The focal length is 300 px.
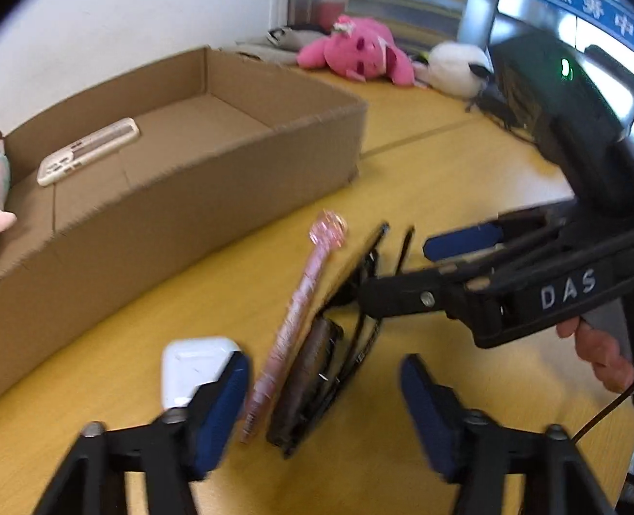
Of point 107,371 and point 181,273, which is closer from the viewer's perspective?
point 107,371

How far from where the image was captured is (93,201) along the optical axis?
23.0 centimetres

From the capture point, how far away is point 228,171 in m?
0.156

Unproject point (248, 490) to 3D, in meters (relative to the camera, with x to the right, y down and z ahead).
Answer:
(-0.034, 0.111, 0.108)

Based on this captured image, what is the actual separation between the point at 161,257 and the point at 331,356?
117 millimetres

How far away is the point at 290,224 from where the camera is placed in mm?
224

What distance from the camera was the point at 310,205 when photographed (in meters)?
0.240

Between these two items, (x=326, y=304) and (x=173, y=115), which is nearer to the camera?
(x=326, y=304)

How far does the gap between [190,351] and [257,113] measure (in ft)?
0.974

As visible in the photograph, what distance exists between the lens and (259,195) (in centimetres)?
19.0

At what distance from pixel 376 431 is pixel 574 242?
0.126 meters

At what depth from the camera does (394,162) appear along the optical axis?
29.7 cm

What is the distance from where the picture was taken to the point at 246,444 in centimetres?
12.4

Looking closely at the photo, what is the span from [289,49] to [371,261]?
65.0 cm

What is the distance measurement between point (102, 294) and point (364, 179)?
0.234m

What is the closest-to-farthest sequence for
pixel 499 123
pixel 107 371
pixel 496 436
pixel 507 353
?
pixel 496 436
pixel 107 371
pixel 507 353
pixel 499 123

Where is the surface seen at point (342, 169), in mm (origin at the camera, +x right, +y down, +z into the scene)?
(20, -71, 233)

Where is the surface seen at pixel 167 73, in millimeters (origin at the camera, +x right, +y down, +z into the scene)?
(-229, -286, 350)

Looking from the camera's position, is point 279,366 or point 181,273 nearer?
point 279,366

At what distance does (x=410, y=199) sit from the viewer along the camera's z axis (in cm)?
25.6

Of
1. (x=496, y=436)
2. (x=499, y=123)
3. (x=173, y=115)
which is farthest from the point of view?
(x=499, y=123)

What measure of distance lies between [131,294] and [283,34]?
0.716 metres

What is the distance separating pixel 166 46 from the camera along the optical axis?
64.1cm
